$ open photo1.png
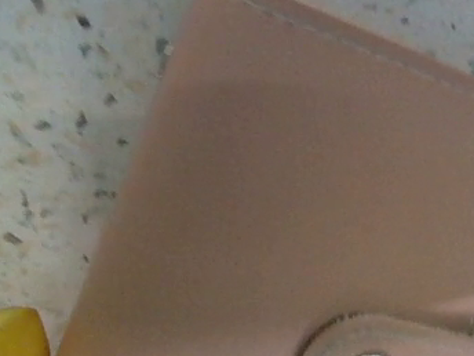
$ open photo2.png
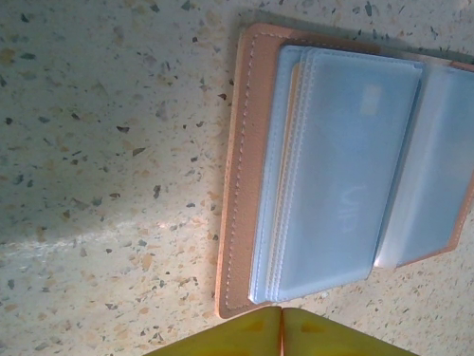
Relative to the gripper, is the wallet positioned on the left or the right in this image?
right

